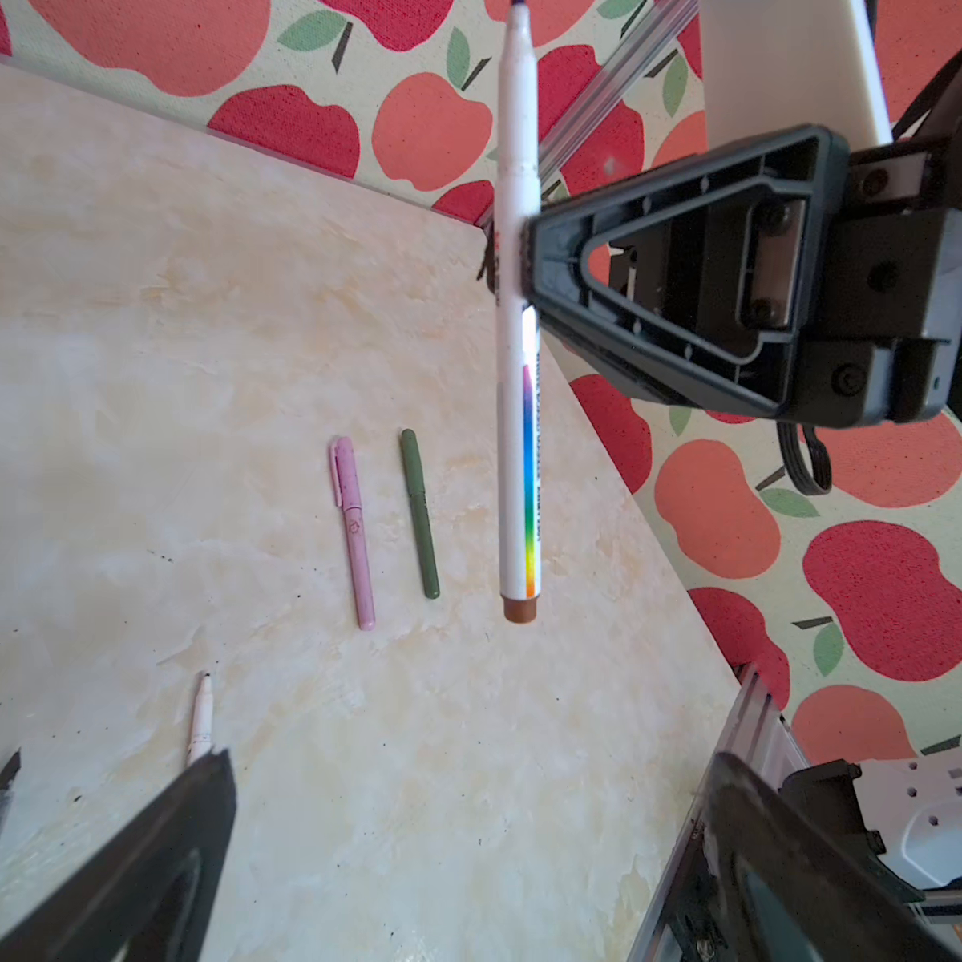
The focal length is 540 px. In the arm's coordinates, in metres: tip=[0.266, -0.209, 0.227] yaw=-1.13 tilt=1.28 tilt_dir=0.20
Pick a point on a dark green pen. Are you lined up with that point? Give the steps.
Dark green pen: at (420, 511)
Spot straight below the gripper: (129, 904)
Offset right in the image: about 0.121 m
Offset up in the image: about 0.240 m
Image right, in the arm's axes = (cos(yaw), sin(yaw)) = (cos(-1.13), sin(-1.13)) = (0.427, -0.904)
Image up, in the arm's axes = (-sin(yaw), cos(yaw)) = (0.904, 0.427)
Move = offset right * image right + offset up * image up = 0.121 * (0.427, -0.904) + 0.240 * (0.904, 0.427) = (0.269, -0.007) m
Target = tip + move = (0.266, -0.209) + (0.269, -0.007) = (0.535, -0.216) m
Distance to move = sqrt(0.269^2 + (-0.007)^2) = 0.269 m
Lined up (within 0.02 m)? 0.269 >= 0.02, so no
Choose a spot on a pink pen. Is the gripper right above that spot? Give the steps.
Pink pen: at (354, 534)
Spot straight below the gripper: (129, 904)
Offset right in the image: about 0.067 m
Offset up in the image: about 0.196 m
Image right, in the arm's axes = (cos(yaw), sin(yaw)) = (cos(-1.13), sin(-1.13)) = (0.427, -0.904)
Image up, in the arm's axes = (-sin(yaw), cos(yaw)) = (0.904, 0.427)
Move = offset right * image right + offset up * image up = 0.067 * (0.427, -0.904) + 0.196 * (0.904, 0.427) = (0.206, 0.023) m
Target = tip + move = (0.266, -0.209) + (0.206, 0.023) = (0.472, -0.186) m
Distance to move = sqrt(0.206^2 + 0.023^2) = 0.207 m
Lined up (within 0.02 m)? 0.207 >= 0.02, so no
